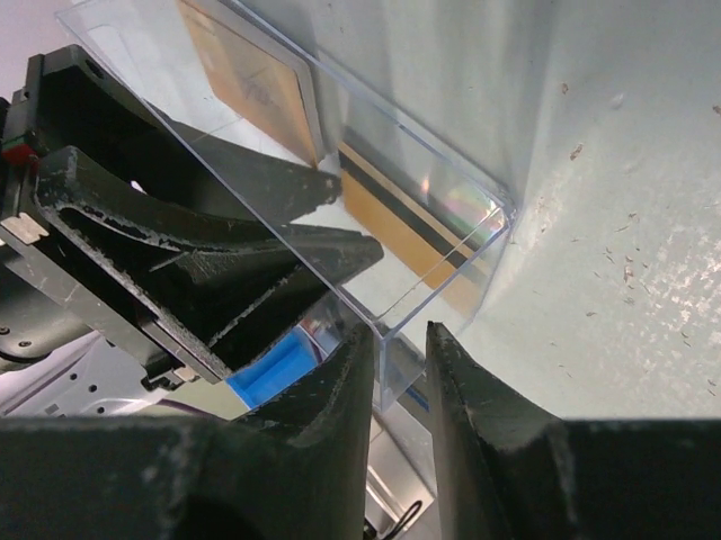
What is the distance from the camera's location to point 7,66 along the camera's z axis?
0.511 m

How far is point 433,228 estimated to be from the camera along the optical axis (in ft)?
0.619

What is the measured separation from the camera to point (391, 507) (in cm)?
65.6

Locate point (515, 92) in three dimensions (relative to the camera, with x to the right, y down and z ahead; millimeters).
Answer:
(41, -47, 125)

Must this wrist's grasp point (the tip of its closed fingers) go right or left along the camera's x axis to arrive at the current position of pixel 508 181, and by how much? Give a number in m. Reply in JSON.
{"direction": "right", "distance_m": 0.034}

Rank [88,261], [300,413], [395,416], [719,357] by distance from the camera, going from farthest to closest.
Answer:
[395,416]
[88,261]
[719,357]
[300,413]

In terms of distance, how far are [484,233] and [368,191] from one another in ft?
0.189

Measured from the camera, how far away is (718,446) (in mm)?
31

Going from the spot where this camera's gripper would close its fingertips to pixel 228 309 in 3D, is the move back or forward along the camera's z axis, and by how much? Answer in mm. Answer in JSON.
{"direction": "forward", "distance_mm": 37}

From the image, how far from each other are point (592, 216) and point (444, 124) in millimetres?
56

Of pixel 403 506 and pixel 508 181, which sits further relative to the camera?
pixel 403 506

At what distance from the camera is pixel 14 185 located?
0.142 metres

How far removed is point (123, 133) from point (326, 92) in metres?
0.078

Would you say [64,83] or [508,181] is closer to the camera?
[508,181]

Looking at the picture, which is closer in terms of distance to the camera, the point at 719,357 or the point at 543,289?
the point at 719,357

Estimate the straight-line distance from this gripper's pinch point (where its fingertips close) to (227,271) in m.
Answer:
0.069

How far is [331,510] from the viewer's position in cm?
6.2

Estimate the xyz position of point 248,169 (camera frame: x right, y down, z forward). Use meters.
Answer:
(-0.047, -0.042, 0.208)

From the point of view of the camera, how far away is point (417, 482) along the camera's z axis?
2.204 feet

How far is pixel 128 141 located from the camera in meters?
0.192

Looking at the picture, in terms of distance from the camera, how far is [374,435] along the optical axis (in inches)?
24.99

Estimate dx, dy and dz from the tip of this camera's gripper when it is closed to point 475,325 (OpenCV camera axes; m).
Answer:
(0.045, 0.010, 0.086)

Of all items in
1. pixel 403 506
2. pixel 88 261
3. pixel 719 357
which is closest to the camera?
pixel 719 357

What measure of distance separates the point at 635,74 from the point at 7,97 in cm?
61.4

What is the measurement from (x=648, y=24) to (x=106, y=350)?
0.420 m

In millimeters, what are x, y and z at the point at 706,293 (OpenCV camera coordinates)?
(88, 6, 116)

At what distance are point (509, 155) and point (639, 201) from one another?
0.040m
